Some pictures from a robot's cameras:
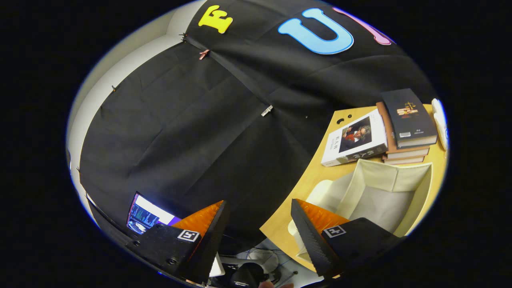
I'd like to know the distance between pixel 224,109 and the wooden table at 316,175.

~675 millimeters

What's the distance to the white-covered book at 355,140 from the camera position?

Around 354 millimeters.

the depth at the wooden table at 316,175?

I'd say 514 millimeters.

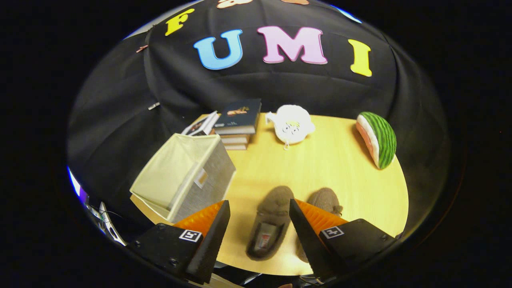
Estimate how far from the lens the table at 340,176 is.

The table at 340,176 sits about 359 millimeters away.

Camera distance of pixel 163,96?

Around 757 millimeters.

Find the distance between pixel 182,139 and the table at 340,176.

roughly 536 millimeters

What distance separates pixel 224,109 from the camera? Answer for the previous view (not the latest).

It's 773 millimeters away.

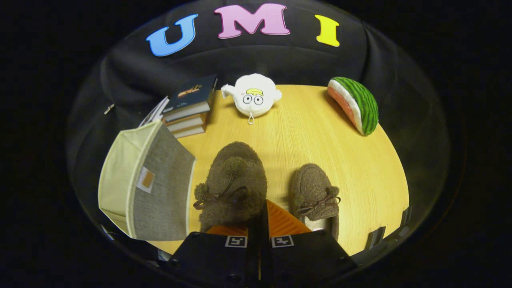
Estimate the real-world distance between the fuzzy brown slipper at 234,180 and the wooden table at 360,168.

Just about 336 millimeters.

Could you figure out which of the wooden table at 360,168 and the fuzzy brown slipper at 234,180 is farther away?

The wooden table, by depth.

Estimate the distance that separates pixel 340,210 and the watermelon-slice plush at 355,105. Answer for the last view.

Looks like 337 millimeters.

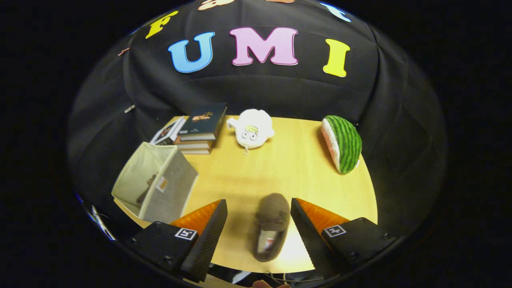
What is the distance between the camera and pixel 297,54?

Depth: 497 millimeters.

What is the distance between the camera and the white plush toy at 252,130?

Somewhere near 489 millimeters.

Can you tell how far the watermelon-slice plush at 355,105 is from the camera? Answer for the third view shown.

The depth is 296 millimeters.

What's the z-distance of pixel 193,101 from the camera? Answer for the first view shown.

Roughly 697 millimeters.

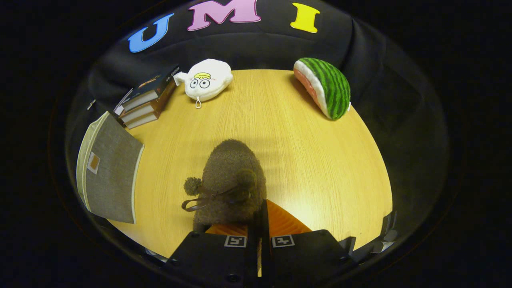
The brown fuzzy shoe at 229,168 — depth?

About 137 millimeters.

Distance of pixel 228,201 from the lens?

That's 108 millimeters.

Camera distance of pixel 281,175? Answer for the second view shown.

It's roughly 410 millimeters from the lens.

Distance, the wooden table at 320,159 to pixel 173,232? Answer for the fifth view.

Best guess: 366 millimeters.

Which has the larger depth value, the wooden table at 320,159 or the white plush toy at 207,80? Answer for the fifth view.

My answer is the white plush toy.

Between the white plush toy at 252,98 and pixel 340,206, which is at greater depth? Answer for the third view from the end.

That would be the white plush toy at 252,98.

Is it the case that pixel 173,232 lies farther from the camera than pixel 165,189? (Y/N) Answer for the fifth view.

N

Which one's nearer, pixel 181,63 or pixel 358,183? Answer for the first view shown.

Pixel 358,183 is closer to the camera.

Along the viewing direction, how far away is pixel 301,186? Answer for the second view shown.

Estimated at 365 millimeters.

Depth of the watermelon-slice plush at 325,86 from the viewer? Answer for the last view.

Roughly 257 millimeters from the viewpoint.

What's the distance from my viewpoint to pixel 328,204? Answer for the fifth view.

Estimated at 206 millimeters.

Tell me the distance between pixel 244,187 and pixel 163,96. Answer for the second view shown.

I'd say 1022 millimeters.

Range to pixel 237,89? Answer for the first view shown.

Maybe 804 millimeters.

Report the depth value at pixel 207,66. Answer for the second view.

It's 620 millimeters away.

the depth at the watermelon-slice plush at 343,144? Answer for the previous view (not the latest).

Looks like 377 millimeters.

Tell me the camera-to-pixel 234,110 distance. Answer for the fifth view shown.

343 millimeters from the camera.

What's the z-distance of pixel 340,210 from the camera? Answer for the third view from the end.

Pixel 340,210 sits about 222 millimeters away.

